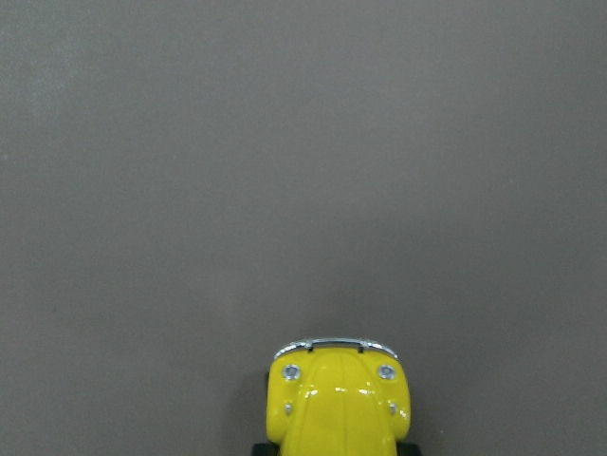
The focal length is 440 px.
Point (487, 261) is how far from the camera? Report lengths in cm.
20.4 cm
closest to cam between point (582, 71) and point (413, 363)?
Point (413, 363)
How far into the scene is point (520, 321), counting from the camera? Report lengths in cm.
20.2 cm
Give an estimate of the distance between point (582, 71) and point (318, 146). Report lengths in cm.
14.9 cm
Could you estimate how far point (361, 163) is from the camera? Report lengths in cm.
20.1 cm
What's the camera depth reading for point (466, 52)? Report lengths in cm.
21.9 cm
Work out how far point (487, 261) is from point (361, 163). Report lengths in cm.
7.4 cm
